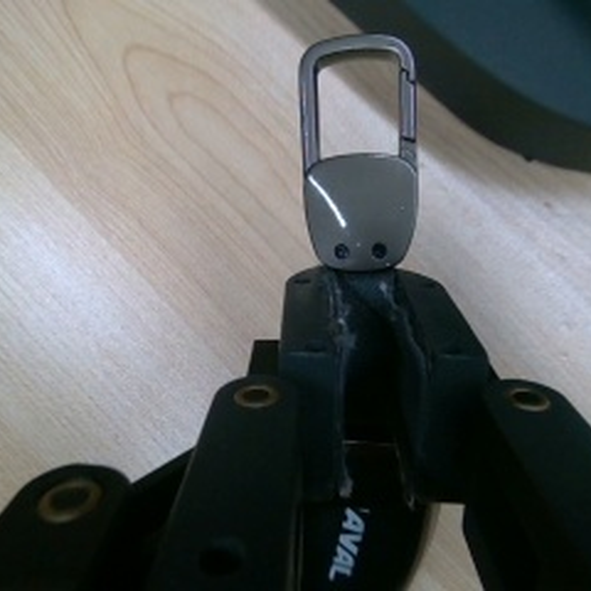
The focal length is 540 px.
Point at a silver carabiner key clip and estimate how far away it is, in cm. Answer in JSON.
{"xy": [360, 210], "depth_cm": 9.6}
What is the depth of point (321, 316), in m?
0.09
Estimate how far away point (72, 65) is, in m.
0.17
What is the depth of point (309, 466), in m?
0.08
